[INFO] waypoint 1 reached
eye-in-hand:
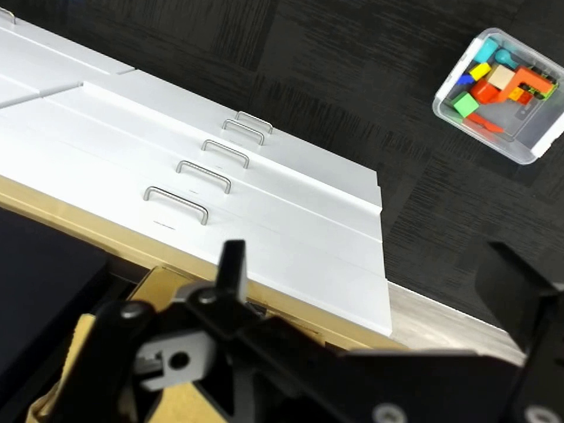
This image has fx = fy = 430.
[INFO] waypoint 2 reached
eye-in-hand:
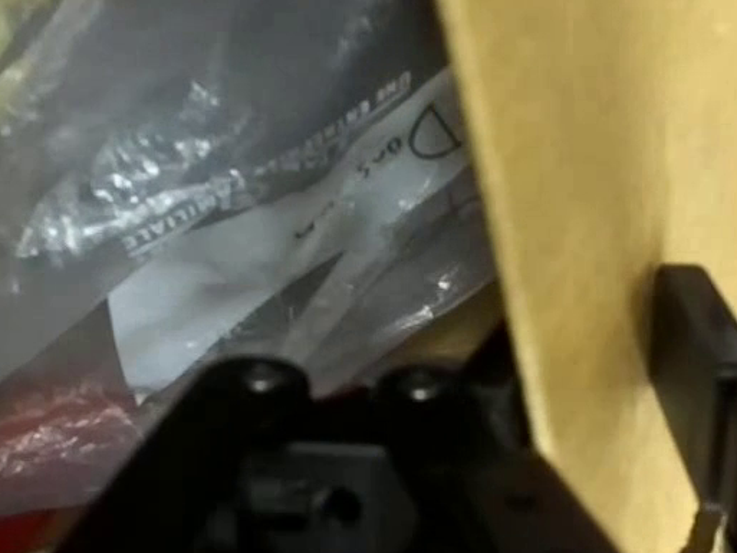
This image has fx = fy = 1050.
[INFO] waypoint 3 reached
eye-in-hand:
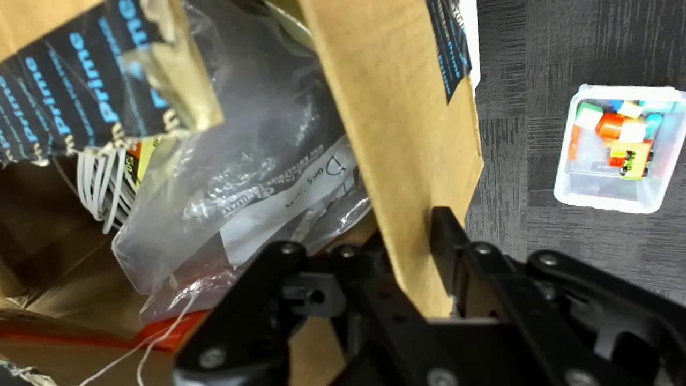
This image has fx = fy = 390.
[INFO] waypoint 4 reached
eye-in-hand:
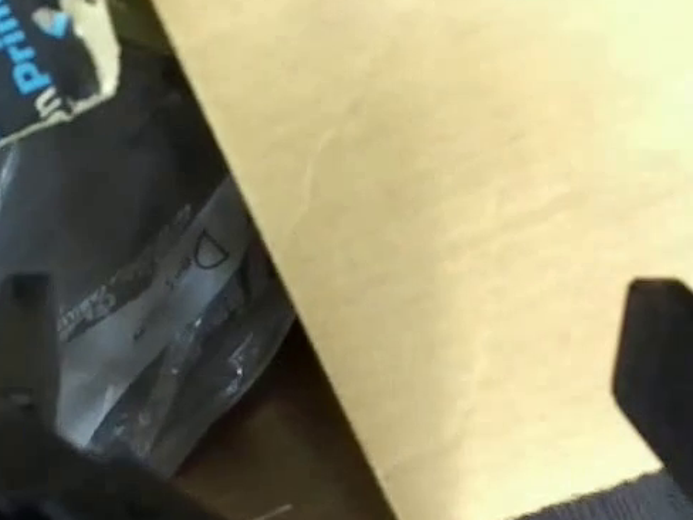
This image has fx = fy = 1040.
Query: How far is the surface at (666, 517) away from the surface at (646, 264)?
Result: 1494 millimetres
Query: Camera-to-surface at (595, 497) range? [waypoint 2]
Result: 150 millimetres
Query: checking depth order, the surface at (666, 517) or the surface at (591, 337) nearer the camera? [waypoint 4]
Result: the surface at (591, 337)
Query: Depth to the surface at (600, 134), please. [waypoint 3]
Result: 1118 millimetres
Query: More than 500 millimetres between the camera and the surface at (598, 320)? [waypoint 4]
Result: no
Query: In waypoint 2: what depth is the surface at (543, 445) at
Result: 137 millimetres
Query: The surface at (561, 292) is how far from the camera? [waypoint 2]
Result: 139 millimetres
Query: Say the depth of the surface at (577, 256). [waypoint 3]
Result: 1386 millimetres
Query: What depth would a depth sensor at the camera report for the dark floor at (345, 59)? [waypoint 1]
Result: 1315 millimetres
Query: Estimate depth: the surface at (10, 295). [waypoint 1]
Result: 462 millimetres
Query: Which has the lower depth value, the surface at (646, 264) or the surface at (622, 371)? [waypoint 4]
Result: the surface at (622, 371)
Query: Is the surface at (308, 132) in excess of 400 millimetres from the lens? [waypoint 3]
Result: no
